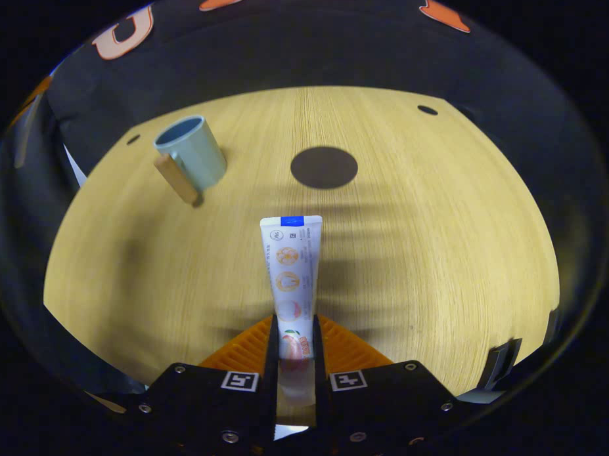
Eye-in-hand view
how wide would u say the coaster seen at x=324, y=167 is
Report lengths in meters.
0.089 m
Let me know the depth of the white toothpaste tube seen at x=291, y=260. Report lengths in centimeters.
11.1 cm
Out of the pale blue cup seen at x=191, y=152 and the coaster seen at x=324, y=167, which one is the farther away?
the coaster
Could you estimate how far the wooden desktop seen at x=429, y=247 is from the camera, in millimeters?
186 mm
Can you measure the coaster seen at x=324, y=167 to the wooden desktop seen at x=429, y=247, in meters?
0.171 m
